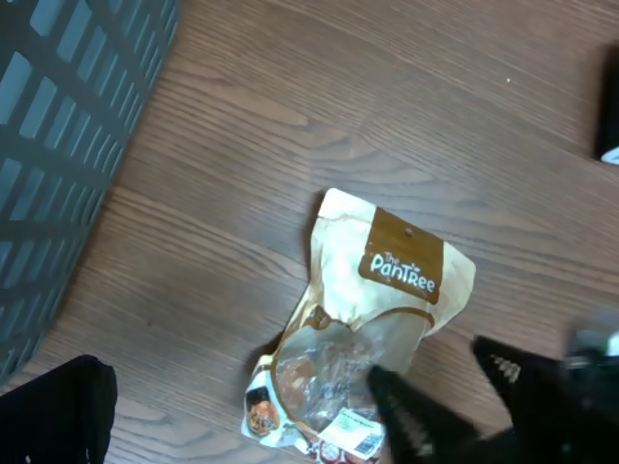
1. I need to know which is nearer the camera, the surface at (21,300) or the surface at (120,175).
Should be the surface at (21,300).
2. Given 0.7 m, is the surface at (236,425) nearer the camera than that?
Yes
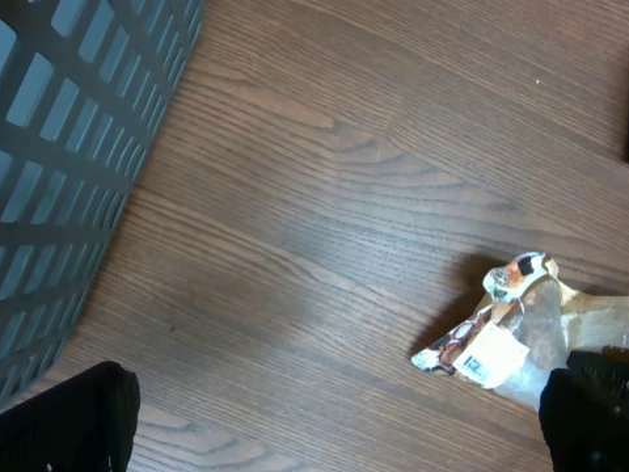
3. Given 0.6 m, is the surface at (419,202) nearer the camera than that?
Yes
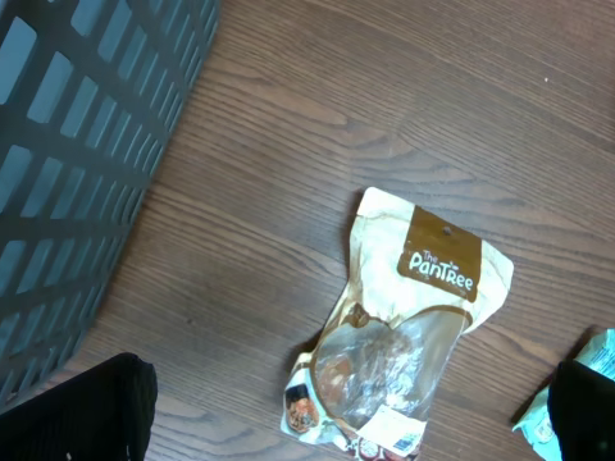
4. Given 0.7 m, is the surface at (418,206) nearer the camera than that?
Yes
